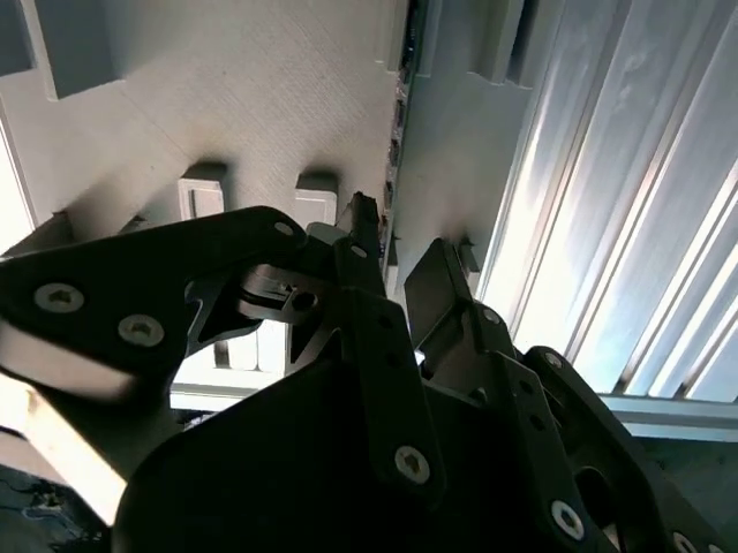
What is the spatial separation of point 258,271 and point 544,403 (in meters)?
0.069

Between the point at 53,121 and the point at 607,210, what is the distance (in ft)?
0.792

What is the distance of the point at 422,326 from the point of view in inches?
5.73

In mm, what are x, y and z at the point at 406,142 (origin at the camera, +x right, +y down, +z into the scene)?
(16, -54, 188)

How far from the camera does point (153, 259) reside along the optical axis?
0.277ft

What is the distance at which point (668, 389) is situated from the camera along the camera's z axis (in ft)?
0.906

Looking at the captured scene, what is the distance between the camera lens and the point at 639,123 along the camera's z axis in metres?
0.190

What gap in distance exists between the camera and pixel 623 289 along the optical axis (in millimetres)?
235

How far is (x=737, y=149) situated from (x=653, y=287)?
7.4cm

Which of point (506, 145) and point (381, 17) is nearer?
point (381, 17)

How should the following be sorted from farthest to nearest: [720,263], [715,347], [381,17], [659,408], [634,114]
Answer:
[659,408] → [715,347] → [720,263] → [634,114] → [381,17]

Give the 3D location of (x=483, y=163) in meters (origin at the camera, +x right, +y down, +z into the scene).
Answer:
(0.049, -0.046, 0.193)

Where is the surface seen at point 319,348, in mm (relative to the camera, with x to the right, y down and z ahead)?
(-11, 17, 101)

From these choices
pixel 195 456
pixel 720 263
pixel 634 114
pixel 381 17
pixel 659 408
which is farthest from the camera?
pixel 659 408

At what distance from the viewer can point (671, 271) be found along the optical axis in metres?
0.229

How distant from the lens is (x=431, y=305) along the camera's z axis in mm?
145

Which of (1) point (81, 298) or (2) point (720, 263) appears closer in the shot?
(1) point (81, 298)

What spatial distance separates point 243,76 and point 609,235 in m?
0.179

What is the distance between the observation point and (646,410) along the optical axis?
0.287 meters

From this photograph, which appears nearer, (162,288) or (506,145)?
(162,288)

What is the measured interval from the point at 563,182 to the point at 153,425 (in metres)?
0.191

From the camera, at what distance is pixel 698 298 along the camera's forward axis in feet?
0.783

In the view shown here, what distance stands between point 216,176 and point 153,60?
0.047 metres
